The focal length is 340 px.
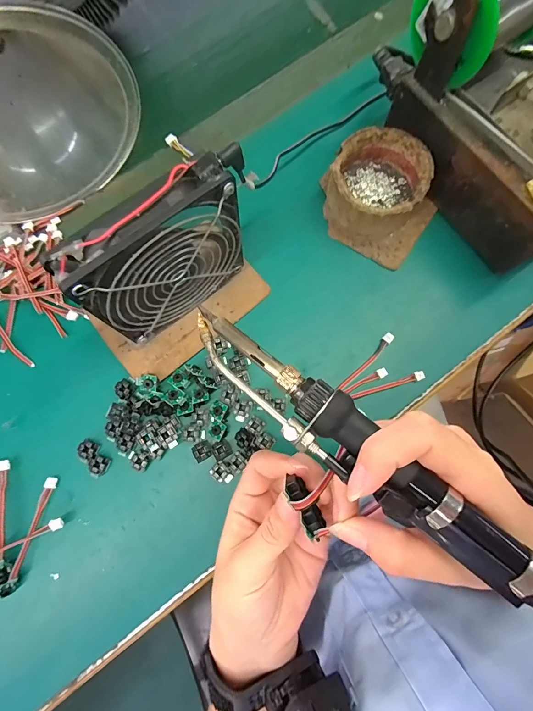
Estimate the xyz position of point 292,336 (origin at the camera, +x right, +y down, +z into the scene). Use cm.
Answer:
(2.4, -1.7, 30.2)

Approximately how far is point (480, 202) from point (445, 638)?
0.32 metres

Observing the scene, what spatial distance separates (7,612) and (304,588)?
0.24 meters

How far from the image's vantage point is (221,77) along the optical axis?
365 mm

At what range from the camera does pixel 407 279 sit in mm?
316

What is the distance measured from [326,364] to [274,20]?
1.279ft

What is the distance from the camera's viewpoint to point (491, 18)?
0.21 m

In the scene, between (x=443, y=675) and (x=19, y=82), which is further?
(x=19, y=82)

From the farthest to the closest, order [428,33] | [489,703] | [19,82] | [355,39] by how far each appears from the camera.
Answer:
[355,39] > [19,82] > [428,33] > [489,703]

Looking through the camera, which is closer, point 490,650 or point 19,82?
point 490,650

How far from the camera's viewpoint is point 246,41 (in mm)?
370

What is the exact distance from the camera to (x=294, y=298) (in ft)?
1.01

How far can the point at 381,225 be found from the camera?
0.31 metres

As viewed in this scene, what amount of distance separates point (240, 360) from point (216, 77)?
315mm

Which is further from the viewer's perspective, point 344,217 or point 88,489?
point 344,217

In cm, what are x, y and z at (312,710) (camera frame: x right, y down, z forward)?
(2.4, 18.7, 17.7)

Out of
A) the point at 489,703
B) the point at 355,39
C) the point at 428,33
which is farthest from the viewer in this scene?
the point at 355,39

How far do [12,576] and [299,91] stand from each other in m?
0.52

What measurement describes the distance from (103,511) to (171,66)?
0.45 metres

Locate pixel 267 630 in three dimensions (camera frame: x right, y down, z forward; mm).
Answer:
(1, 156, 191)

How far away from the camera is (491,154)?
258mm

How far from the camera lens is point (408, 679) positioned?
7.53 inches

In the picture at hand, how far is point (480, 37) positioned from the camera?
0.22m
